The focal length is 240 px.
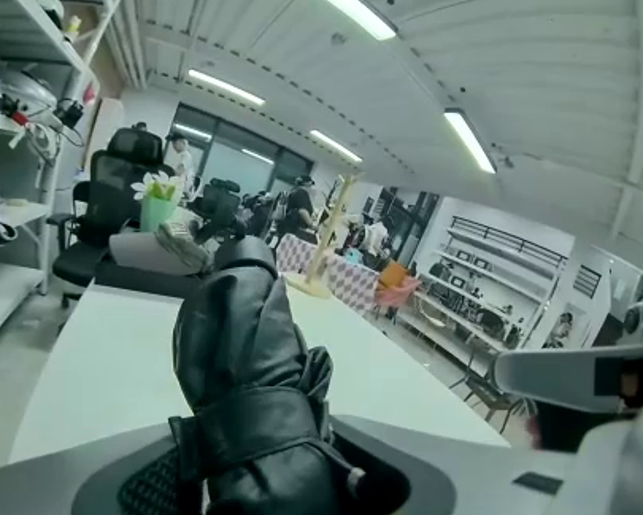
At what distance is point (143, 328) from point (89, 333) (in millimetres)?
61

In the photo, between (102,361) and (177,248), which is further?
(177,248)

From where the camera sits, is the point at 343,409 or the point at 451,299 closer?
the point at 343,409

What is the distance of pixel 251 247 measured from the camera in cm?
12.8

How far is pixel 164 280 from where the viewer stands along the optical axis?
0.959 ft

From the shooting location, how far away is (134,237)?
31.3cm

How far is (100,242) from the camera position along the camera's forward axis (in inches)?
40.75

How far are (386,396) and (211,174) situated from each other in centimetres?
537.5

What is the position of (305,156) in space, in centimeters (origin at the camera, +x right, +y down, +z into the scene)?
(-29.3, -227.3, 537.8)

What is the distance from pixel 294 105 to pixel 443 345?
4661 mm

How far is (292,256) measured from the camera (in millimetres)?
2269

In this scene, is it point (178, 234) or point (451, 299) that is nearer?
point (178, 234)

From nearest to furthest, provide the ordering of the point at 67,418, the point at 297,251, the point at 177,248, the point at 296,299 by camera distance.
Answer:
the point at 67,418 < the point at 177,248 < the point at 296,299 < the point at 297,251

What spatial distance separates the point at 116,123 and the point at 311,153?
392.8 centimetres

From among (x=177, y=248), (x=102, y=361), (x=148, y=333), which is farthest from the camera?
(x=177, y=248)

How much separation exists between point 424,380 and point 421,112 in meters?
3.571

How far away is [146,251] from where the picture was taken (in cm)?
30.9

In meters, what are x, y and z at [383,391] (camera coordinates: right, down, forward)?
(0.098, 0.190, 0.321)

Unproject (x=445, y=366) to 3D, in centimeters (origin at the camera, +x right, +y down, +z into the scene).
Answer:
(189.4, 151.2, 328.0)

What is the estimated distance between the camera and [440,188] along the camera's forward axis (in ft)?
17.732

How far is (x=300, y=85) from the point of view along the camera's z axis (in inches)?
133.58

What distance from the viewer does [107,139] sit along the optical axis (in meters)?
2.561

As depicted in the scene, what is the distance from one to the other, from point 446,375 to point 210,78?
5.388 m
